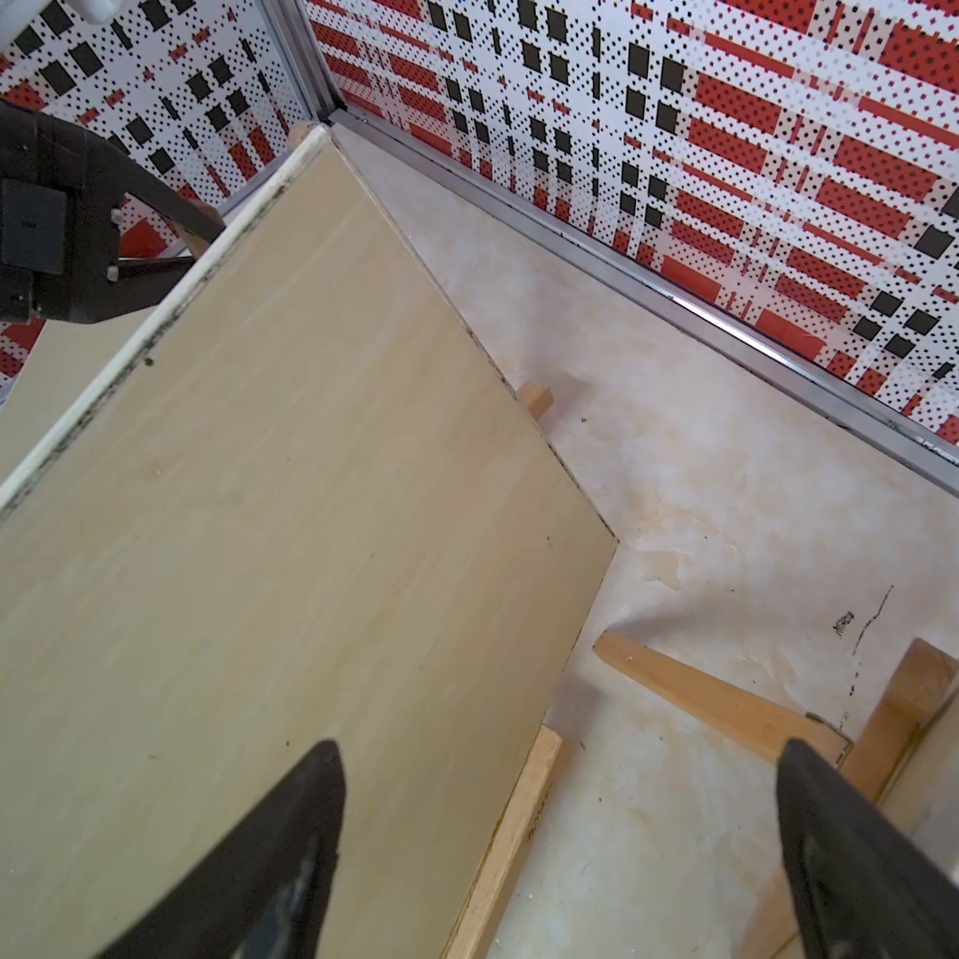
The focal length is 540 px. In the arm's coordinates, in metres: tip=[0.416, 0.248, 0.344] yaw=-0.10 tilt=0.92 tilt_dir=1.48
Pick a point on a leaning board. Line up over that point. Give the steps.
Leaning board: pixel (243, 499)
Going straight down, the gripper lands at: (554, 761)
Error right in the picture ≈ -0.103 m
Error up in the picture ≈ 0.072 m
Picture right, in the arm's axes = (cos(yaw), sin(yaw)) = (cos(-0.10), sin(-0.10)) = (0.995, -0.100)
Picture up, in the arm's axes = (-sin(yaw), cos(yaw)) = (0.100, 0.995)
Move = error right · picture right + error up · picture up = -0.103 · (0.995, -0.100) + 0.072 · (0.100, 0.995) = (-0.095, 0.082) m
New position = tip + move = (0.416, 0.248) + (-0.095, 0.082) = (0.321, 0.330) m
Length of the move = √((-0.095)² + 0.082²) = 0.125 m
Already lined up (within 0.02 m)? 0.125 ≥ 0.02, so no
